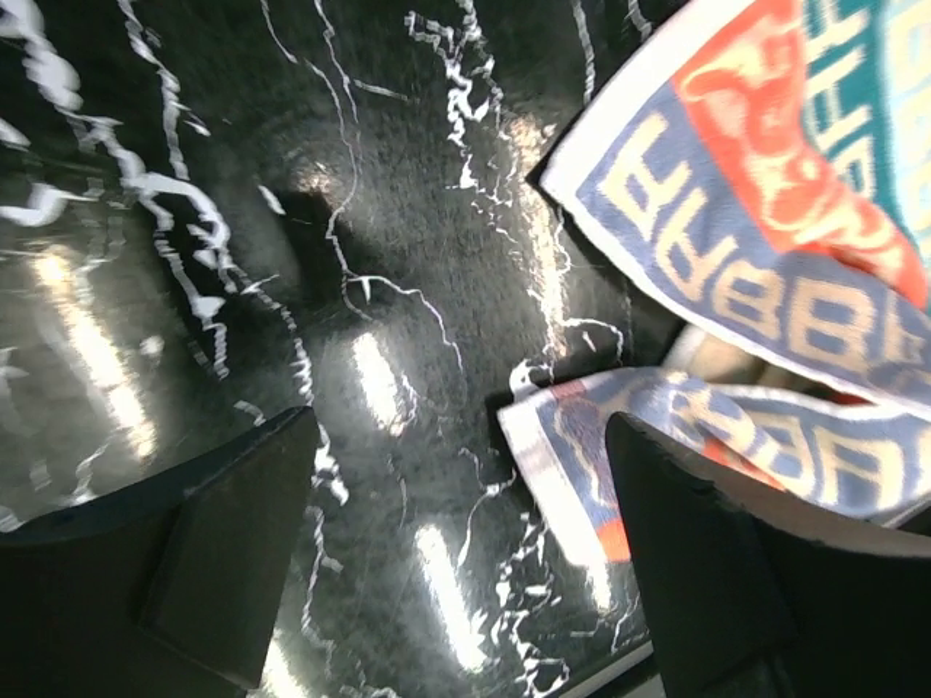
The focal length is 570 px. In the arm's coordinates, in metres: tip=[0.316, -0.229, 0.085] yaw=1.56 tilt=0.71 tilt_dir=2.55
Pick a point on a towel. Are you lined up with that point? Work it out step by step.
Towel: pixel (745, 170)
Spot straight below the gripper: (381, 356)
Error right in the image ≈ 0.148 m
Error up in the image ≈ 0.069 m
Image right, in the arm's axes = (cos(yaw), sin(yaw)) = (cos(1.56), sin(1.56)) = (0.011, 1.000)
Image up, in the arm's axes = (-sin(yaw), cos(yaw)) = (-1.000, 0.011)
Move = error right × image right + error up × image up = 0.148 × (0.011, 1.000) + 0.069 × (-1.000, 0.011) = (-0.067, 0.149) m
Target = tip + move = (0.316, -0.229) + (-0.067, 0.149) = (0.249, -0.080) m
Length of the move = √((-0.067)² + 0.149²) = 0.163 m
Lined up (within 0.02 m)? 0.163 ≥ 0.02, so no
